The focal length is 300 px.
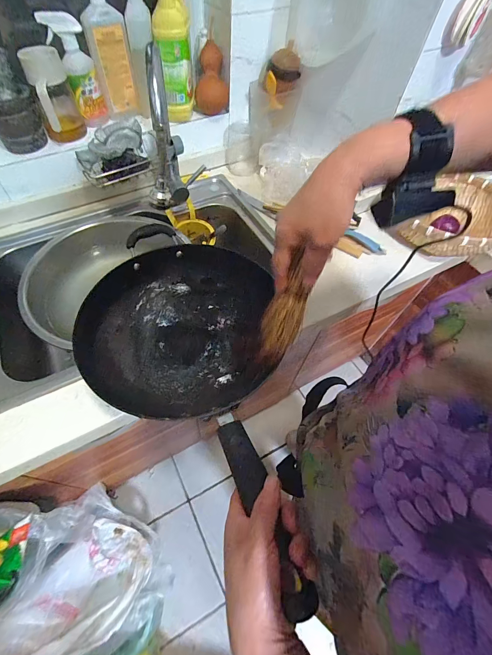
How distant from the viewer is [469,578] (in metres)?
0.161

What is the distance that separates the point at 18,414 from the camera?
18.96 inches

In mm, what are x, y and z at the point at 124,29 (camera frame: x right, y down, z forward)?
(-266, -652, 596)

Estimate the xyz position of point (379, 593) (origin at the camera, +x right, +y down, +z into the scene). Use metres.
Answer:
(0.070, 0.142, 0.181)

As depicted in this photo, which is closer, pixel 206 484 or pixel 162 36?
pixel 162 36

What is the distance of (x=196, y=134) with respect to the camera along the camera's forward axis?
0.788 m

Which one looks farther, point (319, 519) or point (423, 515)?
point (319, 519)

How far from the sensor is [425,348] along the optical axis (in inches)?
9.48

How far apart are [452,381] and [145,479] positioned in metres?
1.201

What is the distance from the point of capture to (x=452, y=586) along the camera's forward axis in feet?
0.534

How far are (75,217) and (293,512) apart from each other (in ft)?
2.607

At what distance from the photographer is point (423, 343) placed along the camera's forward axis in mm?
246

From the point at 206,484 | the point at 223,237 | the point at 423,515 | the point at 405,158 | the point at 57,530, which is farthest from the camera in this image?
the point at 206,484

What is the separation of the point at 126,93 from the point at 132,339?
623 millimetres

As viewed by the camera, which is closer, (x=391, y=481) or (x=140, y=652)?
(x=391, y=481)

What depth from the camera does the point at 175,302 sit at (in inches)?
22.97

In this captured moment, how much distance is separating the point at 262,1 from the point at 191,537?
154.9 centimetres

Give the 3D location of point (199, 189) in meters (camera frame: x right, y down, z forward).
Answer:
(-0.137, -0.391, 0.818)

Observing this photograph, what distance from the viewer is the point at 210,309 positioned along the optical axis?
0.585 metres

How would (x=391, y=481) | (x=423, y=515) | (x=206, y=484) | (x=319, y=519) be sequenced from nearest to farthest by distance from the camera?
(x=423, y=515) → (x=391, y=481) → (x=319, y=519) → (x=206, y=484)

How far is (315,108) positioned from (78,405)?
907mm

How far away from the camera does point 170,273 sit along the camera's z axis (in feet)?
1.905
